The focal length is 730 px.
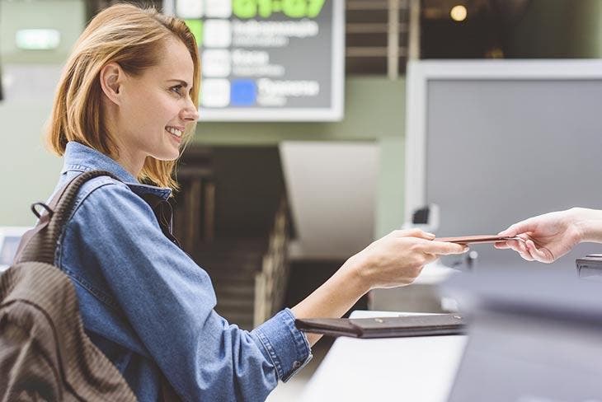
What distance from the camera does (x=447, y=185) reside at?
3781mm

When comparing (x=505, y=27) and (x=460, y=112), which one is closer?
(x=460, y=112)

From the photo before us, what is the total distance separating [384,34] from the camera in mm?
8172

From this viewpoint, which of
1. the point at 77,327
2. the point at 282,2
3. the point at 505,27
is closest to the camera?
the point at 77,327

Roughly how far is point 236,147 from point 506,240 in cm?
891

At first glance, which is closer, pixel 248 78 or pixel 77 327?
pixel 77 327

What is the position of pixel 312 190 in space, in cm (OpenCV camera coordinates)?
(14, -12, 844)

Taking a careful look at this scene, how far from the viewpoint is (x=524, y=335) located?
625 mm

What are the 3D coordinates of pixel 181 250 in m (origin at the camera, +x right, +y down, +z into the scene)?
(-0.17, 0.07, 1.07)

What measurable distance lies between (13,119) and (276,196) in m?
5.27

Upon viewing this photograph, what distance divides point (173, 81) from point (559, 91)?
3.04m

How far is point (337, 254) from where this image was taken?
10.4 m

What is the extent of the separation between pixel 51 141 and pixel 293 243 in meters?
9.44

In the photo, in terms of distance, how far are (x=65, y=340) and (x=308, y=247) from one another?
947 cm

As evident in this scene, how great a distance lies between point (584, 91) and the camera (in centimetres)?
369

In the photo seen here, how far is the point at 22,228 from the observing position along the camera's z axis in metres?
4.94

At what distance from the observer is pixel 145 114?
1.15 meters

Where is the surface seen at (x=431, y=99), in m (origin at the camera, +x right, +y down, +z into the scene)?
(0.67, -0.53, 3.77)

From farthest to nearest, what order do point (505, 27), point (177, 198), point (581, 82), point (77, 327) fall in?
point (177, 198) > point (505, 27) > point (581, 82) > point (77, 327)

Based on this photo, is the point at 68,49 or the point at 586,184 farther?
the point at 68,49

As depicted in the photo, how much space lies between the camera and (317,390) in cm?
99

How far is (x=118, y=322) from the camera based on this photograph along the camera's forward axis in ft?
3.23

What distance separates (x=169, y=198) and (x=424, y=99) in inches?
106
